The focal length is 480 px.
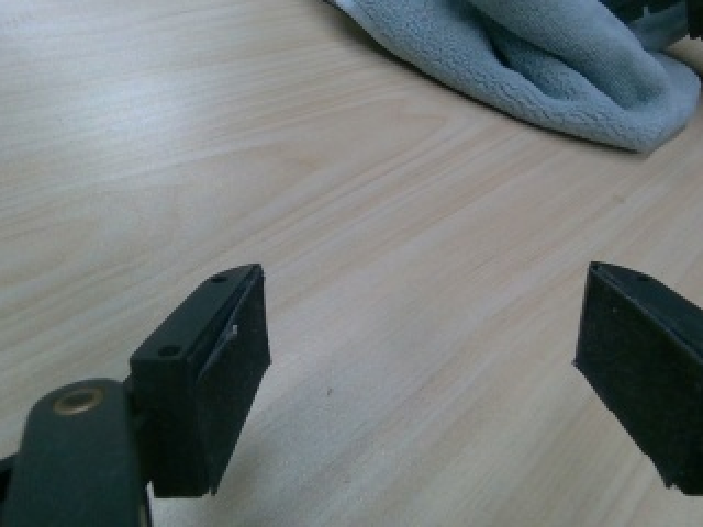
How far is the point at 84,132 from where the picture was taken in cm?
19.1

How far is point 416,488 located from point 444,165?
0.146 metres

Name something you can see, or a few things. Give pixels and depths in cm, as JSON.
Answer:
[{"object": "towel", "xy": [561, 66], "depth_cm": 26.5}]

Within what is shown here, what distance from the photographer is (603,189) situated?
240 mm

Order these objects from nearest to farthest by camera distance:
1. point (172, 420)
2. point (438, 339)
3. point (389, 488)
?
point (172, 420) → point (389, 488) → point (438, 339)

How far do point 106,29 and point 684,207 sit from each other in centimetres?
30.9

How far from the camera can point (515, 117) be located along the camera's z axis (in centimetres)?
26.5

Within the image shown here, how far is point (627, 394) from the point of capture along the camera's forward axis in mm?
82

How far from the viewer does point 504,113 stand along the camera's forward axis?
26.5cm

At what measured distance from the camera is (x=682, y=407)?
0.223 feet

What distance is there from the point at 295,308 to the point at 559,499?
0.328 feet

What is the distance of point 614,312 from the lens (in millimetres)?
85

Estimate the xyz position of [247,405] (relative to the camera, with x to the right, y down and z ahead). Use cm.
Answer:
(-1.9, 2.6, 9.0)

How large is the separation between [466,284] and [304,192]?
75mm

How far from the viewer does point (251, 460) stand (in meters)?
0.129

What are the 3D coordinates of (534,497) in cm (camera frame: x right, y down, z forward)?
(5.4, 6.9, 13.6)

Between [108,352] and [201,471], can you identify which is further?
[108,352]

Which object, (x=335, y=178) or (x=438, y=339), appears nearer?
(x=438, y=339)
